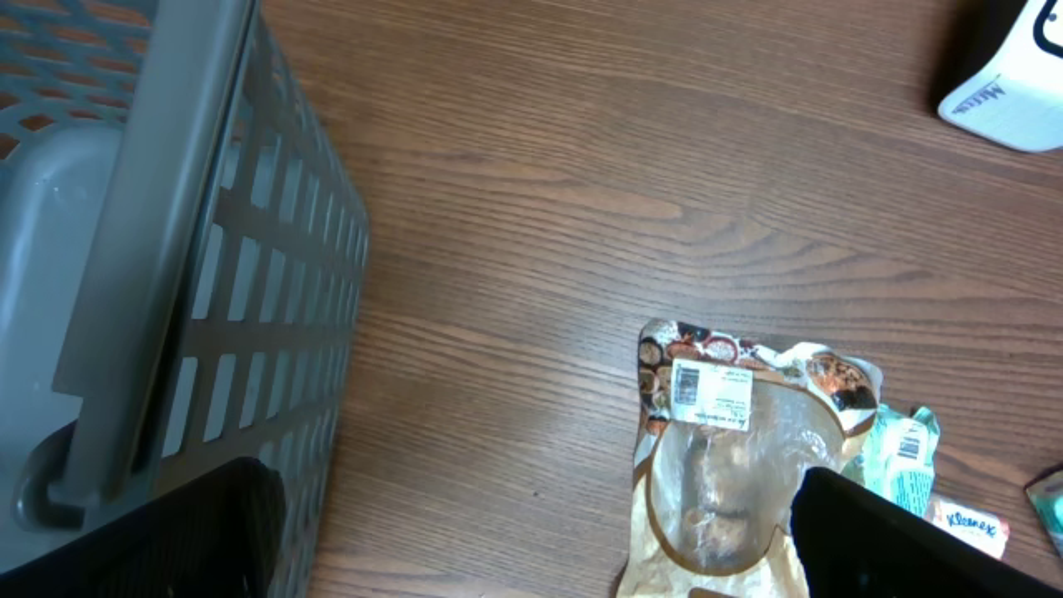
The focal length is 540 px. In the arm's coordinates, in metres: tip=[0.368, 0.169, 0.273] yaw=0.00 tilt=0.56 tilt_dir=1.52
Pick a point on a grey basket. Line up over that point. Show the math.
Grey basket: pixel (186, 225)
Spot straight below the gripper: (519, 391)
Error right in the image ≈ -0.067 m
Error up in the image ≈ 0.048 m
Image right, in the arm's axes = (cos(yaw), sin(yaw)) = (cos(0.00), sin(0.00)) = (1.000, 0.000)
Image up, in the arm's axes = (-sin(yaw), cos(yaw)) = (0.000, 1.000)
Move = error right × image right + error up × image up = -0.067 × (1.000, 0.000) + 0.048 × (0.000, 1.000) = (-0.067, 0.048) m
Target = tip + move = (0.368, 0.169) + (-0.067, 0.048) = (0.301, 0.217) m
Distance to move = √((-0.067)² + 0.048²) = 0.082 m
Lined up already (within 0.02 m)? 0.082 ≥ 0.02, so no
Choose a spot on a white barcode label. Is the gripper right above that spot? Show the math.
White barcode label: pixel (710, 387)
Spot straight below the gripper: (519, 391)
Error right in the image ≈ 0.120 m
Error up in the image ≈ 0.005 m
Image right, in the arm's axes = (cos(yaw), sin(yaw)) = (cos(0.00), sin(0.00)) = (1.000, 0.000)
Image up, in the arm's axes = (-sin(yaw), cos(yaw)) = (0.000, 1.000)
Move = error right × image right + error up × image up = 0.120 × (1.000, 0.000) + 0.005 × (0.000, 1.000) = (0.120, 0.005) m
Target = tip + move = (0.368, 0.169) + (0.120, 0.005) = (0.488, 0.174) m
Distance to move = √(0.120² + 0.005²) = 0.120 m
Lined up (within 0.02 m)? 0.120 ≥ 0.02, so no
